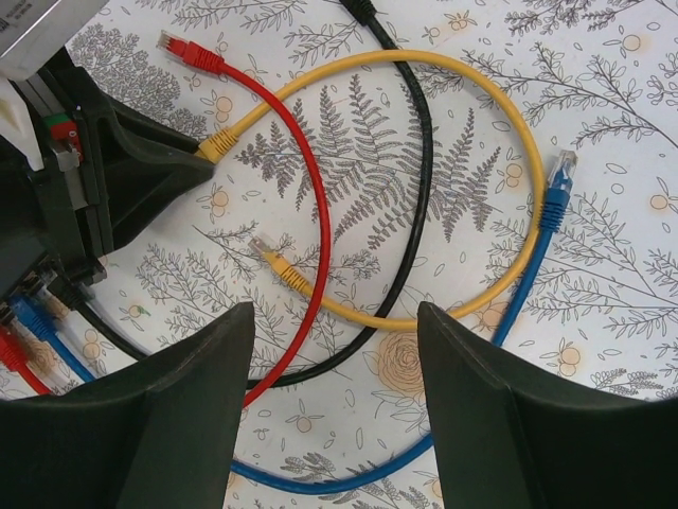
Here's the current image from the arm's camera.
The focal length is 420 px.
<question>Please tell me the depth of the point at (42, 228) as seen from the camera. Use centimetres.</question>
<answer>16.5 cm</answer>
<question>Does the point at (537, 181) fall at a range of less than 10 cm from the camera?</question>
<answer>no</answer>
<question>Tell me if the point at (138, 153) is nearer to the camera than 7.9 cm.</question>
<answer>no</answer>
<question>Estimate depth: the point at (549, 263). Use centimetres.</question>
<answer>23.5 cm</answer>
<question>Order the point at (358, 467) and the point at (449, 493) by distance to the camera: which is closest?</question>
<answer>the point at (449, 493)</answer>
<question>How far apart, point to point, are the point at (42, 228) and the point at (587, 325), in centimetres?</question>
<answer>27.1 cm</answer>
